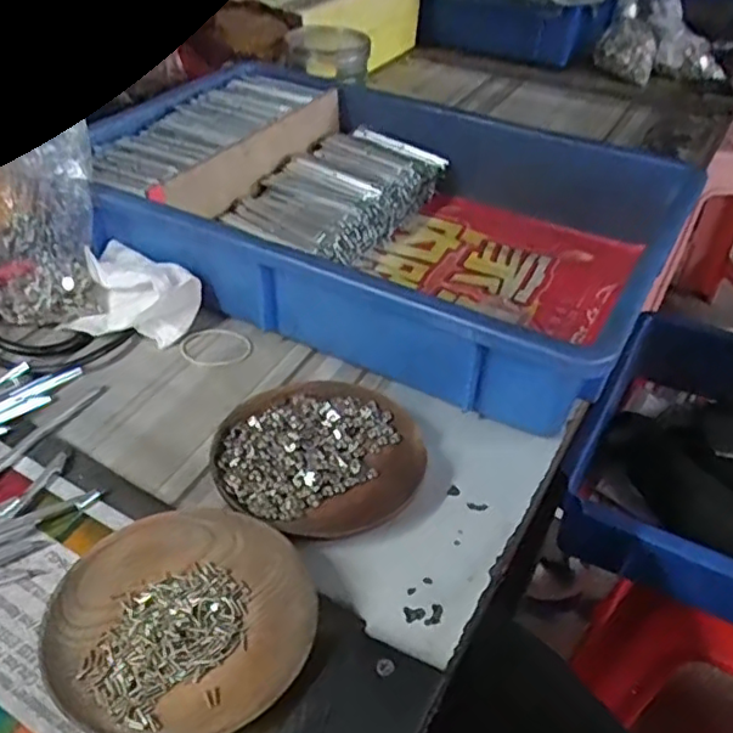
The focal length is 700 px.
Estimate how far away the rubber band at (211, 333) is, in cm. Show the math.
Edge pixels: (179, 352), (252, 343)
Physical size ~ 5.0 cm
Apparent size = sqrt((252 - 179)**2 + (352 - 343)**2) = 74 px
Distance from the camera = focal length * physical size / apparent size = 700 * 5.0 / 74 = 47.3 cm
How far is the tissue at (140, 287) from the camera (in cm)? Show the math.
Edge pixels: (86, 263), (201, 300)
Physical size ~ 8.3 cm
Apparent size = sqrt((201 - 86)**2 + (300 - 263)**2) = 121 px
Distance from the camera = focal length * physical size / apparent size = 700 * 8.3 / 121 = 48.0 cm
